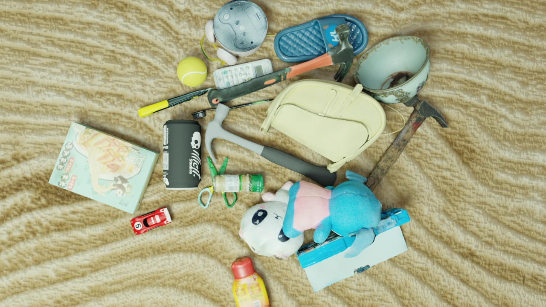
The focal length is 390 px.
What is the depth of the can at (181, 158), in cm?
84.5
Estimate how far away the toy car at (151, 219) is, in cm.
86.7
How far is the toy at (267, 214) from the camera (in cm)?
84.9
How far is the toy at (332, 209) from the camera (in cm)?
79.1
